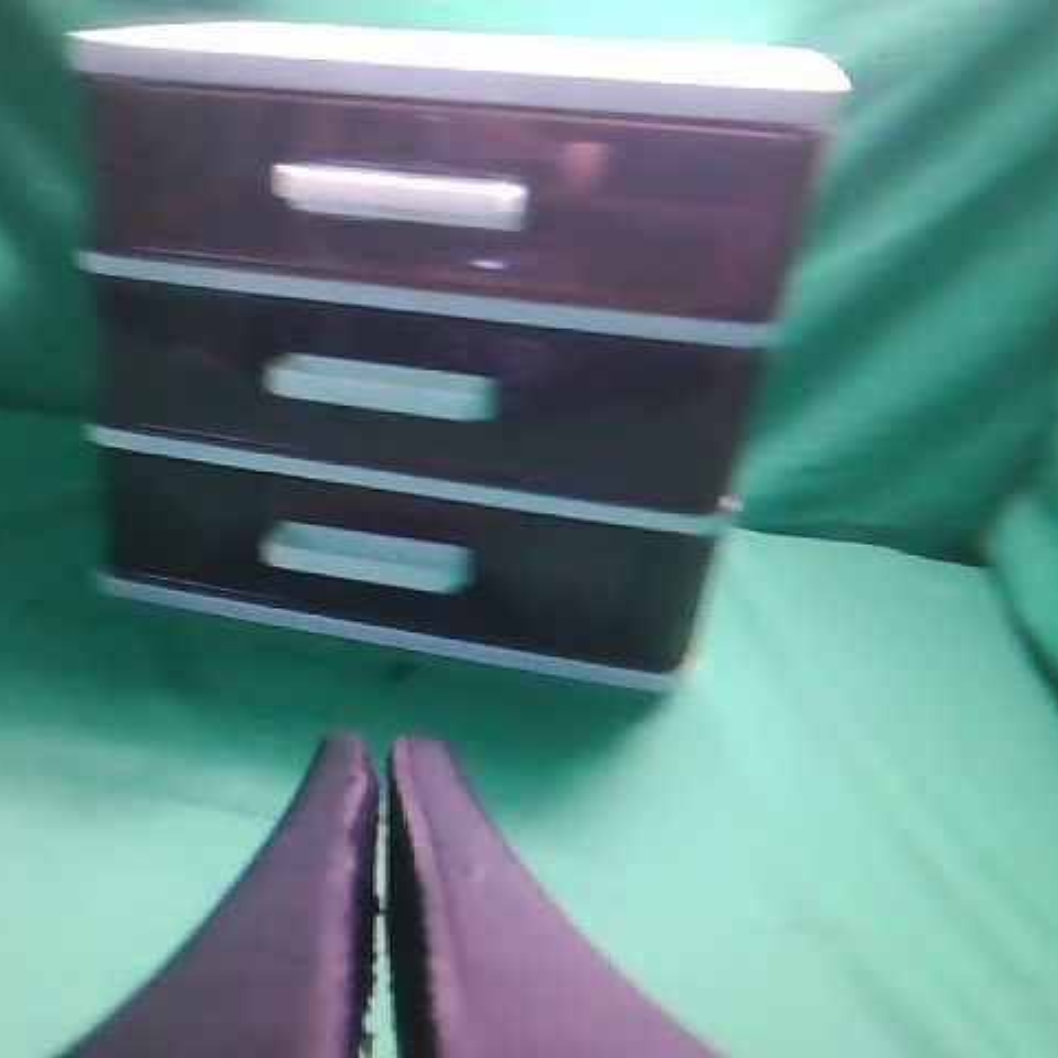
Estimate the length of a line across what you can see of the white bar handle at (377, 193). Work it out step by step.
Physical size ≈ 10.8 cm
Opposite edges: (269, 184), (526, 207)
Size in the image = √((526 - 269)² + (207 - 184)²) = 258 px
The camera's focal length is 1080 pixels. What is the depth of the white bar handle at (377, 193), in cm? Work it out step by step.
Distance from the camera = focal length · physical size / size in the image = 1080 · 10.8 / 258 = 45.2 cm
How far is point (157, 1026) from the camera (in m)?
0.065
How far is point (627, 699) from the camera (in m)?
0.501
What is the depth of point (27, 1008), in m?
0.342
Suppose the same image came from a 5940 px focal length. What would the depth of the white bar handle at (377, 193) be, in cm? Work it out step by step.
Distance from the camera = focal length · physical size / size in the image = 5940 · 10.8 / 258 = 248.7 cm
